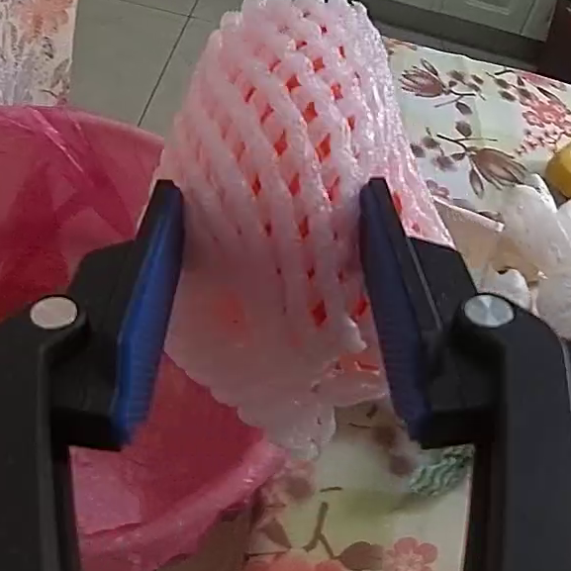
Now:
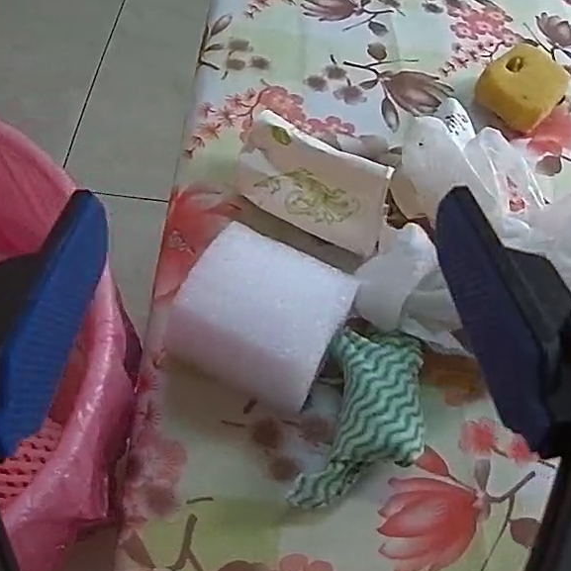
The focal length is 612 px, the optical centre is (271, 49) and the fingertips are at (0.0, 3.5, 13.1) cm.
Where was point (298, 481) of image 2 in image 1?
[417, 472]
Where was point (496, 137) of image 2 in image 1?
out of view
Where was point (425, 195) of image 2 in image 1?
[526, 250]
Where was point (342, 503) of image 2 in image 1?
[447, 493]
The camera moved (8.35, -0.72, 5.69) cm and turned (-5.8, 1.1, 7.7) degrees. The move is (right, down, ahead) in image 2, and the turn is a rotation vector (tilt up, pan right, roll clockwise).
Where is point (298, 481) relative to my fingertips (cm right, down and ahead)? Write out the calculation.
In image 1: (417, 472)
Lens distortion: too large to triangulate
Depth by eye ≈ 20.7 cm
Right of the camera ≈ 1.1 cm
Down from the camera ≈ 17.9 cm
Offset = (right, down, depth) - fingertips = (1.1, 17.9, 20.7) - (0.0, 3.5, 13.1) = (1.1, 14.4, 7.6) cm
If I closed now, would that point be between the fingertips? no
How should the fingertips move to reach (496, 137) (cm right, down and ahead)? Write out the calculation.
In image 1: out of view, so can't triangulate
Depth by eye ≈ 30.1 cm
Right of the camera ≈ 11.7 cm
Down from the camera ≈ 4.6 cm
Offset = (right, down, depth) - fingertips = (11.7, 4.6, 30.1) - (0.0, 3.5, 13.1) = (11.7, 1.1, 17.0) cm
If I closed now, would that point be between the fingertips? no
